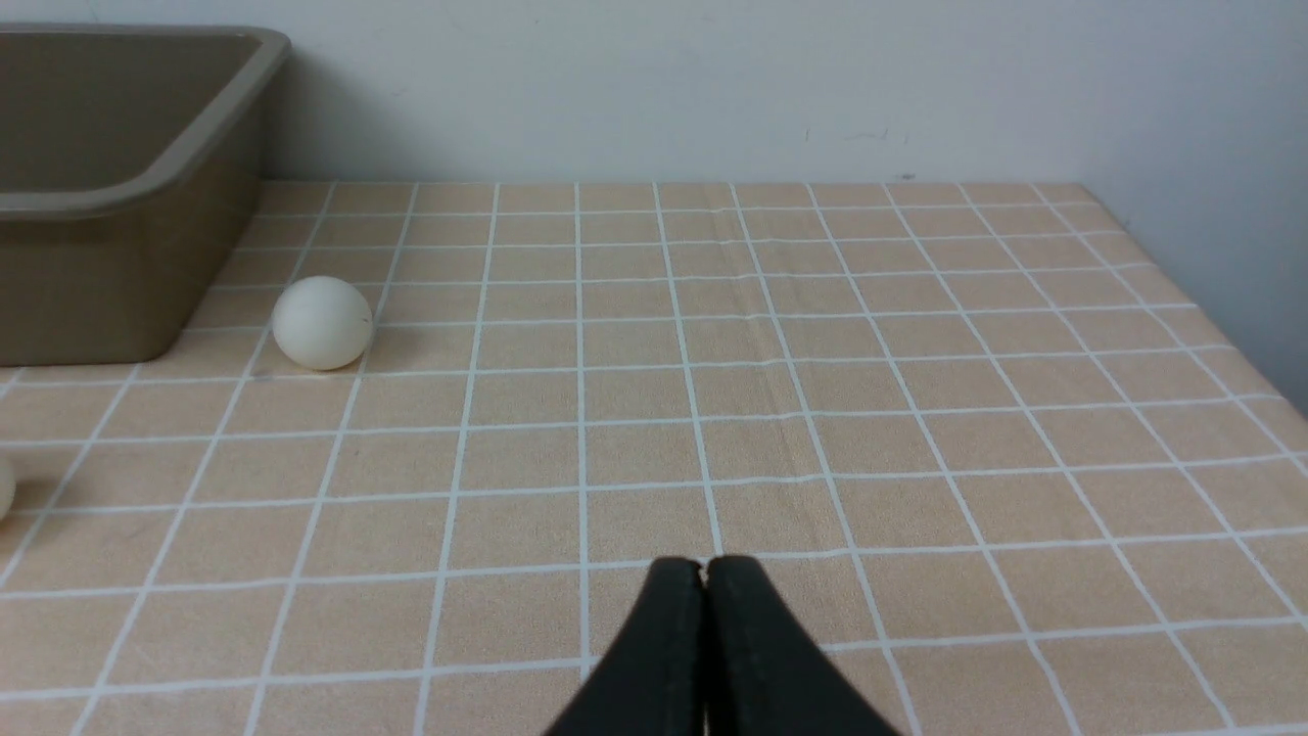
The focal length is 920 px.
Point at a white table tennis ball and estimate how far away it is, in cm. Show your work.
Location: (320, 313)
Edges: (287, 288), (356, 357)
Size in the image = √((356 − 287)² + (357 − 288)²) = 98 px
Physical size ≈ 4.0 cm
Distance = focal length × physical size / size in the image = 920 × 4.0 / 98 = 37.6 cm
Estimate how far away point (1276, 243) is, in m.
0.605
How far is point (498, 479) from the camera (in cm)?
35.9
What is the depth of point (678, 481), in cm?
35.8
